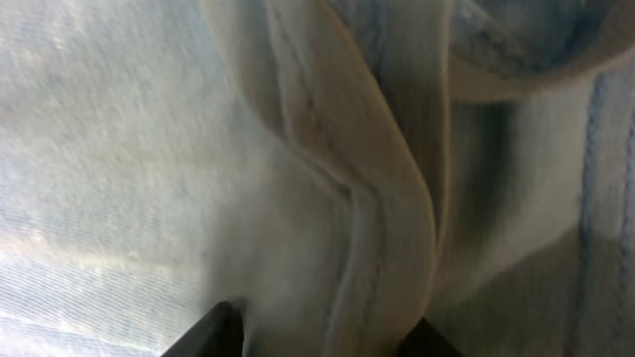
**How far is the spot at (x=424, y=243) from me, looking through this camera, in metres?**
That's 0.080m.

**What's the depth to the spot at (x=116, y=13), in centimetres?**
7.2cm, roughly.

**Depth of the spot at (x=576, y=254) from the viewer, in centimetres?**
8.6cm or so.

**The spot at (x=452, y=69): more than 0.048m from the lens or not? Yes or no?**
Yes

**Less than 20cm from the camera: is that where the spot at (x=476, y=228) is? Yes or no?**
Yes

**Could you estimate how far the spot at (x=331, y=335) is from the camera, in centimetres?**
The camera is 9.1cm from the spot at (x=331, y=335).

